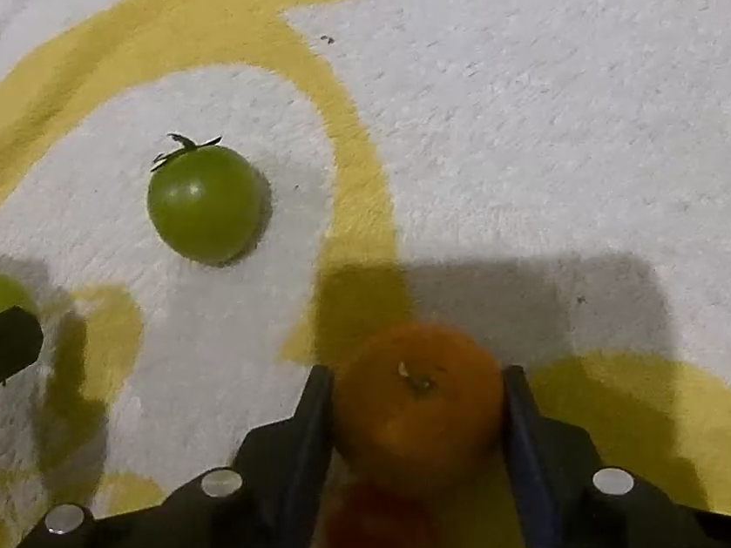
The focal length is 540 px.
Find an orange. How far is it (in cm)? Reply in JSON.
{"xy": [420, 399], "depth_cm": 9.9}
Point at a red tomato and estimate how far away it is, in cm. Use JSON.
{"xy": [382, 537], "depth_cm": 10.7}
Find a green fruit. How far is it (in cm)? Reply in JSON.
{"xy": [202, 191], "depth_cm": 13.7}
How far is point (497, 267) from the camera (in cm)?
13.7
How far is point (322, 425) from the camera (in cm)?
9.9
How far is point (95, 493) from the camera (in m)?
0.147
